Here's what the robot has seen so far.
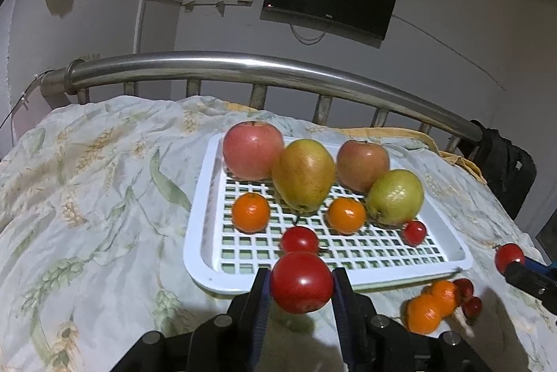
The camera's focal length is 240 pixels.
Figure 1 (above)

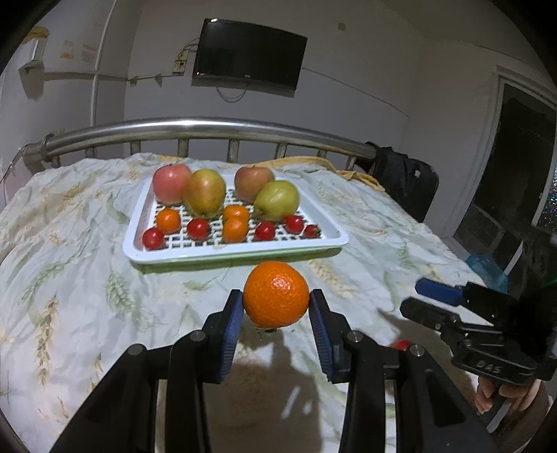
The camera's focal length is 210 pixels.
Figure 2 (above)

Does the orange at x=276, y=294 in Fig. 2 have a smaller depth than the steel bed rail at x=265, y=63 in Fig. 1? yep
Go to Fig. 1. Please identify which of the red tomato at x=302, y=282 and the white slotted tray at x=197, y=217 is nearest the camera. the red tomato
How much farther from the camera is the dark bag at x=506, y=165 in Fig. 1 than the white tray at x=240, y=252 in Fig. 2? 14.5in
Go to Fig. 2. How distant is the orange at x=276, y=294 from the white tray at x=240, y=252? ~5.5in
